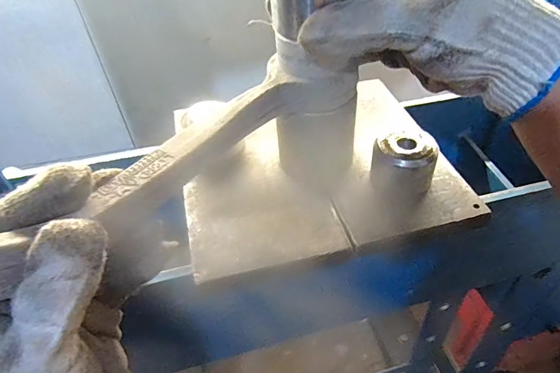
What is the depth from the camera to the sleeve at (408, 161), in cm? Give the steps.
Edges: (370, 163), (436, 163)
Real size across the view ≈ 4.6 cm
Size in the image = 436 − 370 = 66 px
Focal length ≈ 400 px
Distance from the camera = focal length × real size / size in the image = 400 × 4.6 / 66 = 27.9 cm
